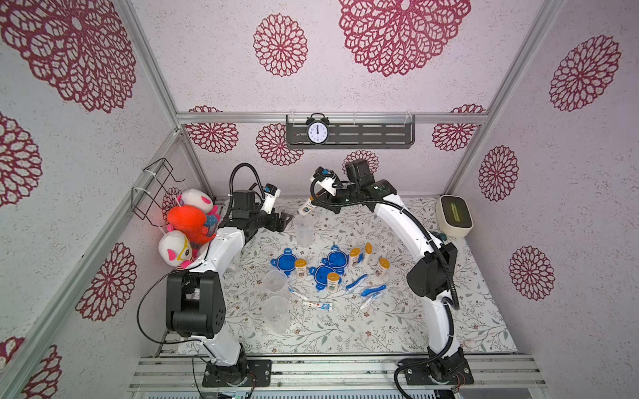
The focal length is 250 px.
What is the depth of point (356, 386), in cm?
74.2
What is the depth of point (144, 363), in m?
0.79
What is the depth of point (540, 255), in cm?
76.1
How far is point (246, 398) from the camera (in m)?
0.72
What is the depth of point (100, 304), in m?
0.64
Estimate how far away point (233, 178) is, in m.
0.70
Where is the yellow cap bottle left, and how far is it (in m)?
(301, 264), 0.869 m
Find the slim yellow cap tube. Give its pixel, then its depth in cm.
(368, 245), 91.9 cm
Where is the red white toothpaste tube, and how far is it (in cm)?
(323, 306), 87.6 cm
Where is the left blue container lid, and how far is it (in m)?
(285, 262), 1.007 m
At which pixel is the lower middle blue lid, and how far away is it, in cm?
(321, 272), 97.1 cm
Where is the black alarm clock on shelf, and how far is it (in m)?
(318, 125), 0.906 m
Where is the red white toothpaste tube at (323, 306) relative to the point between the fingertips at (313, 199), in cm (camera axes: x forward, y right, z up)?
2.9, 3.6, -37.6
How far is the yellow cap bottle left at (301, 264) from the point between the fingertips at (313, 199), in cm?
22.9
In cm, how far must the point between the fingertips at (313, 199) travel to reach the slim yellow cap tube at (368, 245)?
27.1
